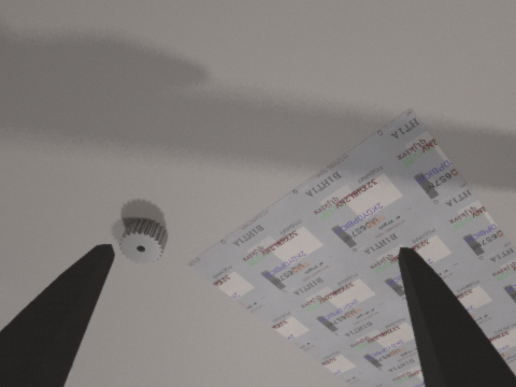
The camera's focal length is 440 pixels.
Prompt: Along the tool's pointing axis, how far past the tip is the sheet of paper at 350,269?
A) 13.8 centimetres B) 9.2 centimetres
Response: A) 13.8 centimetres

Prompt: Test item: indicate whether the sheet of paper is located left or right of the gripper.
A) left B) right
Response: B) right

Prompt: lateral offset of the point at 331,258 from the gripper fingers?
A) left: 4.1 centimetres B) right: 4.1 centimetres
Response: B) right: 4.1 centimetres

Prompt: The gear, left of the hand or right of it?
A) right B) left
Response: B) left

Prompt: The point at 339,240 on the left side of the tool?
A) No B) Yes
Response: A) No

